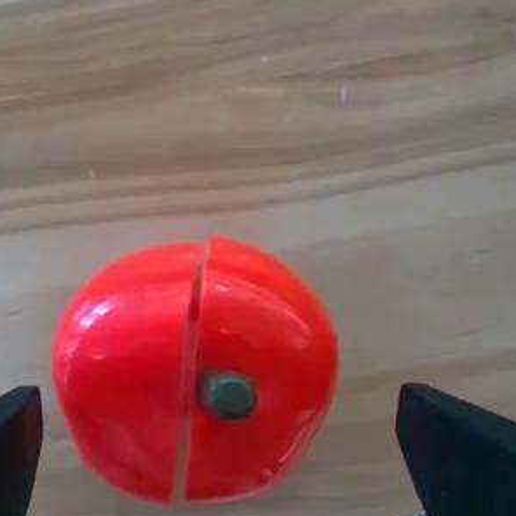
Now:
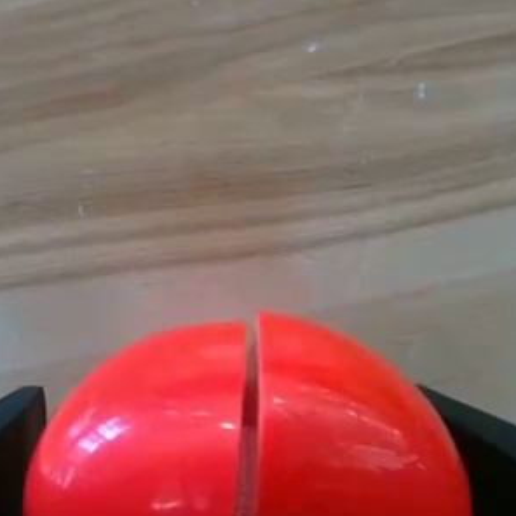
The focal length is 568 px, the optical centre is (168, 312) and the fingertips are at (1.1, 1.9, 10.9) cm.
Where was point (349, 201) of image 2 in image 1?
[289, 173]
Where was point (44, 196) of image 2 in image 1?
[66, 161]
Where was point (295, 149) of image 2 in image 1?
[251, 133]
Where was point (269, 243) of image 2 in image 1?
[230, 202]
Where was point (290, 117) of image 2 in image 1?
[249, 109]
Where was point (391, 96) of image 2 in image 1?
[322, 97]
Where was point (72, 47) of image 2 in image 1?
[92, 51]
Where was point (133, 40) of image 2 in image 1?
[137, 48]
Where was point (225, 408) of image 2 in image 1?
[179, 290]
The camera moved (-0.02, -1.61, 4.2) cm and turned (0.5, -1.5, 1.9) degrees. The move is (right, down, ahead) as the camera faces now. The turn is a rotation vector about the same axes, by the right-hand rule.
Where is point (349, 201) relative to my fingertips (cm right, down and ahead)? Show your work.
Match in image 1: (289, 173)
Lens distortion: small
Without the rotation = (289, 173) rotated by (-0.5, 1.5, -1.9) degrees = (300, 173)
Parallax in x = 300 − 349 = -49 px
Pixels from centre = 300 − 168 = 132 px
Depth = (focal length × move right − pixels from centre × move ahead) ÷ parallax = (568 × (-0.02) − 132 × 4.2) ÷ (-49) = (-11.36 − 554.4) ÷ (-49) = -565.76 ÷ (-49) = 11.5 cm
Right of the camera = (x − centre x) × depth ÷ focal length = (349 − 168) × 11.5 ÷ 568 = 3.7 cm
Down from the camera = (y − centre y) × depth ÷ focal length = (201 − 312) × 11.5 ÷ 568 = -2.2 cm
From the fingertips = (right, down, depth) − fingertips = (3.7, -2.2, 11.5) − (1.1, 1.9, 10.9) = (2.6, -4.1, 0.6) cm
Between the fingers? no
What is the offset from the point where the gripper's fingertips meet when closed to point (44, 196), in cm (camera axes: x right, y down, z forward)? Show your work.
Match in image 1: (66, 161)
Lens distortion: small
Without the rotation = (66, 161) rotated by (-0.5, 1.5, -1.9) degrees = (77, 170)
Parallax in x = 77 − 44 = 33 px
Pixels from centre = 77 − 168 = -91 px
Depth = (focal length × move right − pixels from centre × move ahead) ÷ parallax = (568 × (-0.02) − (-91) × 4.2) ÷ 33 = (-11.36 − (-382.2)) ÷ 33 = 370.84 ÷ 33 = 11.2 cm
Right of the camera = (x − centre x) × depth ÷ focal length = (44 − 168) × 11.2 ÷ 568 = -2.4 cm
Down from the camera = (y − centre y) × depth ÷ focal length = (196 − 312) × 11.2 ÷ 568 = -2.3 cm
From the fingertips = (right, down, depth) − fingertips = (-2.4, -2.3, 11.2) − (1.1, 1.9, 10.9) = (-3.5, -4.2, 0.3) cm
Between the fingers? no
